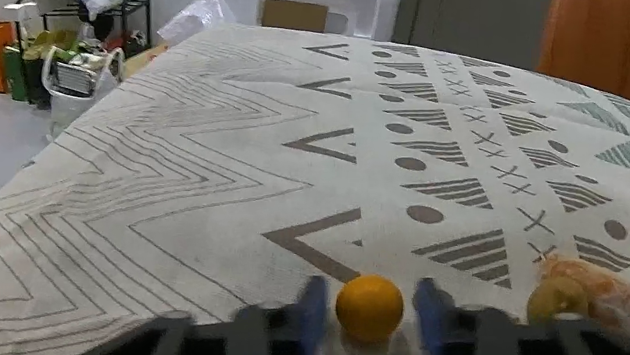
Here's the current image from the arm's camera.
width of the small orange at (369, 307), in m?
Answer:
0.025m
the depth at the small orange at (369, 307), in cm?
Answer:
15.0cm
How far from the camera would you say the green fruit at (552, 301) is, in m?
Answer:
0.162m
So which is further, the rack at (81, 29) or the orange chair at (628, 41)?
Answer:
The rack
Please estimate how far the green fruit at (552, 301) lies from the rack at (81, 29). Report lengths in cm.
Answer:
187.0cm
